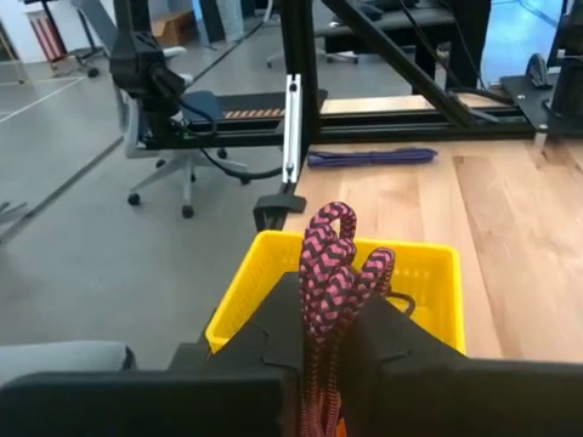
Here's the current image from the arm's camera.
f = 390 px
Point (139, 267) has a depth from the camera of 174.8 cm.
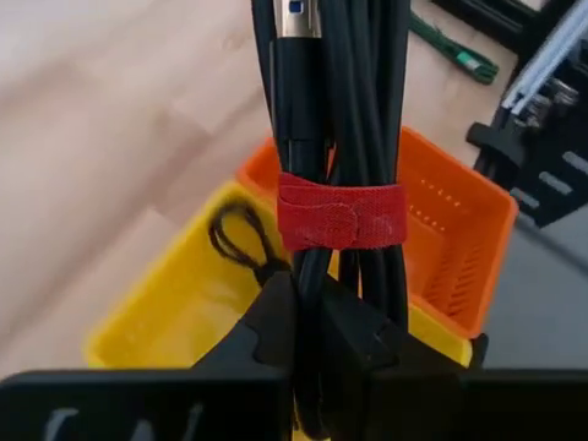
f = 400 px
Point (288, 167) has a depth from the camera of 9.2 cm.
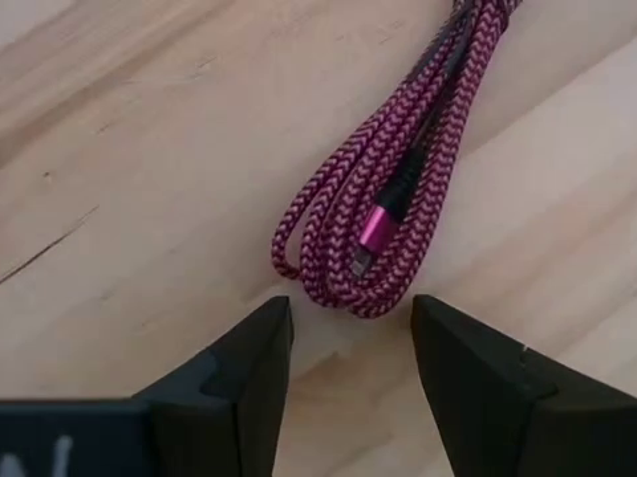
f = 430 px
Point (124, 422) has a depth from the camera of 3.4 cm.
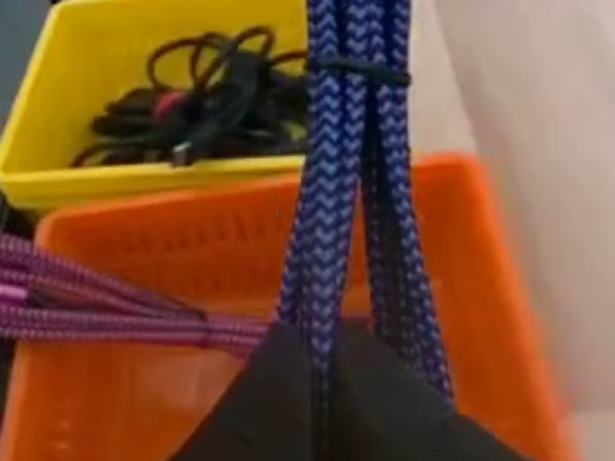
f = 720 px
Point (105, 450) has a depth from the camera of 25.8 cm.
